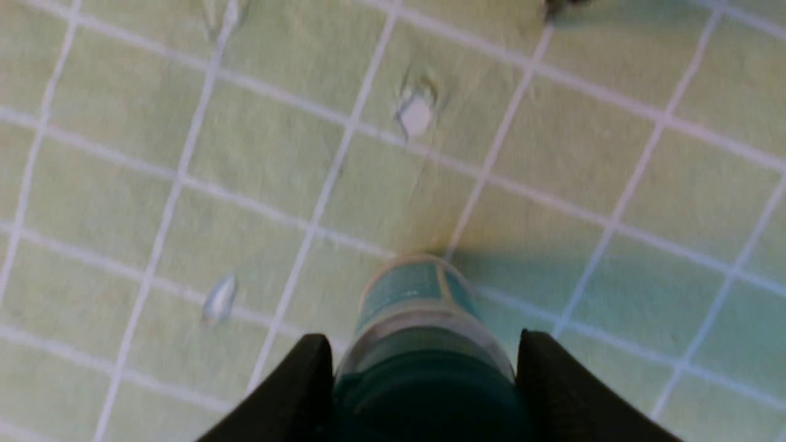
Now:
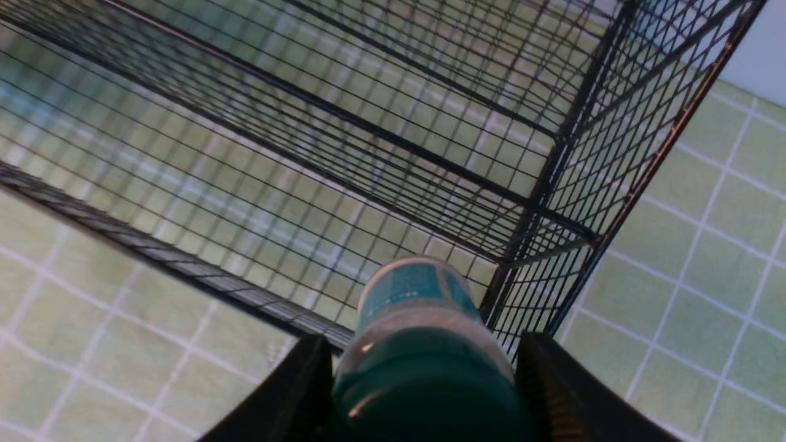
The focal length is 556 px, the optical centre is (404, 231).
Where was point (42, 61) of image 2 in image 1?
out of view
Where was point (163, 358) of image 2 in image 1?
[27, 32]
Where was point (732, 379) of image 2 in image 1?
out of view
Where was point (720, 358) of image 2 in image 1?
out of view
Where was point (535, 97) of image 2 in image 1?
out of view
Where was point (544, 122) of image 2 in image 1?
out of view
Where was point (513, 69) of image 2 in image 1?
out of view
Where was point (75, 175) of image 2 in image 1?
out of view
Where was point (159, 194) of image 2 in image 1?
out of view
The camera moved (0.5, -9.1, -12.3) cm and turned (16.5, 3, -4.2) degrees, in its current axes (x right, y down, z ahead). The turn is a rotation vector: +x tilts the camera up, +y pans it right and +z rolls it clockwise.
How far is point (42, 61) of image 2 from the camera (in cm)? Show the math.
In image 1: out of view, so can't triangulate
Depth ≈ 32.9 cm
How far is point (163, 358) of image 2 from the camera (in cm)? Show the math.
In image 1: (27, 32)
Lens distortion: small
Corrected for the turn = (27, 32) rotated by (-16.5, -3, 4.2) degrees = (19, 169)
Shift in y = 169 - 358 = -189 px
Pixels from centre = 169 - 231 = -62 px
Depth = (focal length * move down - pixels from centre * move ahead) / shift = (556 * (-9.1) - (-62) * (-12.3)) / (-189) = (-5059.6 - 762.6) / (-189) = -5822.2 / (-189) = 30.8 cm
